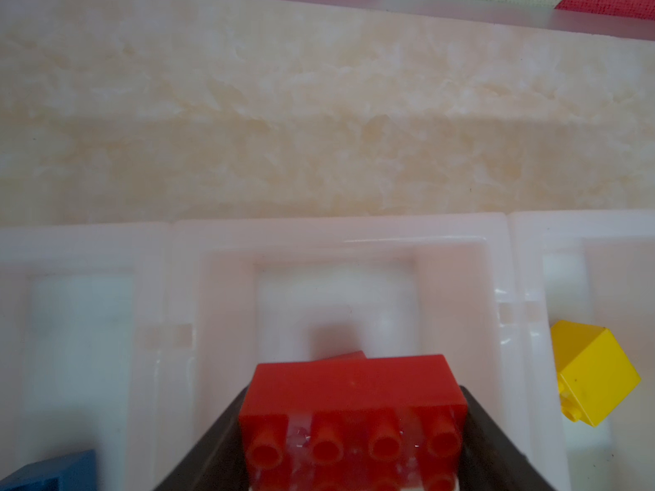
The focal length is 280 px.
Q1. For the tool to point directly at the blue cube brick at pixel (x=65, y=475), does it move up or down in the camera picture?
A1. Down.

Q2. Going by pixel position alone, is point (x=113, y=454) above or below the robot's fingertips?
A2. Below.

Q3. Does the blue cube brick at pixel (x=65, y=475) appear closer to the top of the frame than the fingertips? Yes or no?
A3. No.

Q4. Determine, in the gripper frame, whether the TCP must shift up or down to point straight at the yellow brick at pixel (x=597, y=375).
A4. Down.

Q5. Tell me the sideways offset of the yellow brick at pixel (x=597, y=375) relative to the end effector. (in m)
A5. 0.131m to the right.

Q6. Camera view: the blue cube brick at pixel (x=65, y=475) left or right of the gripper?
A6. Left.

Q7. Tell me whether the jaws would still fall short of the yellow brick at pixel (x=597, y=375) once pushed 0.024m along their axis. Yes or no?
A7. Yes.

